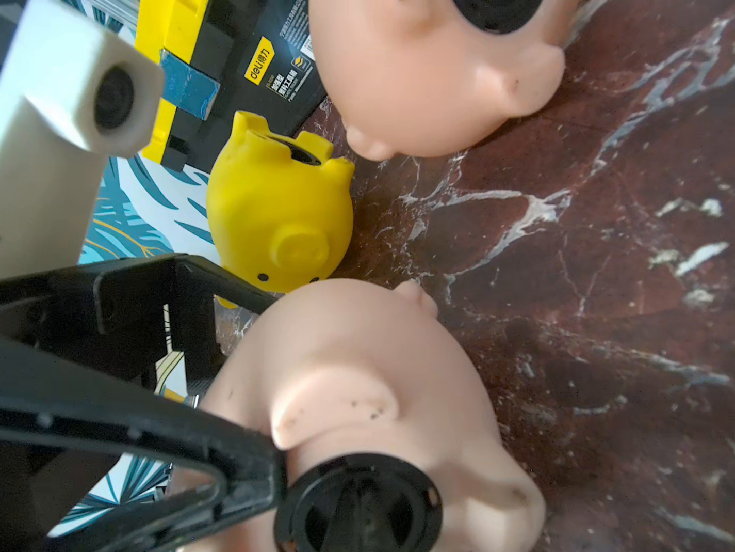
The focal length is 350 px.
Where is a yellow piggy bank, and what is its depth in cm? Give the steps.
Location: (277, 186)
Endpoints: (208, 184), (350, 233)
Apparent span = √((350 − 208)² + (233 − 184)²) = 150 px
Physical span ≈ 9.7 cm
Distance from the camera = focal length × physical span ÷ apparent span = 350 × 9.7 ÷ 150 = 22.6 cm
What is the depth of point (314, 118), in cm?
40.3
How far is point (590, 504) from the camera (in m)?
0.107
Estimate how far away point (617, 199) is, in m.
0.122
